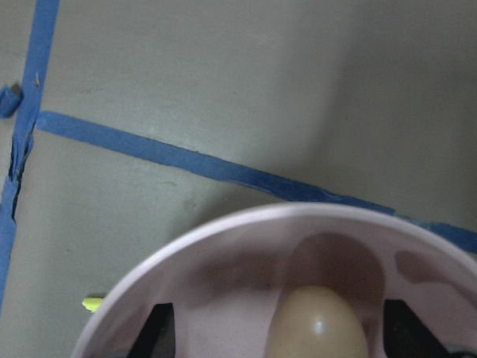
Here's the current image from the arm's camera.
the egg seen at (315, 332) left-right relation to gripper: Right.
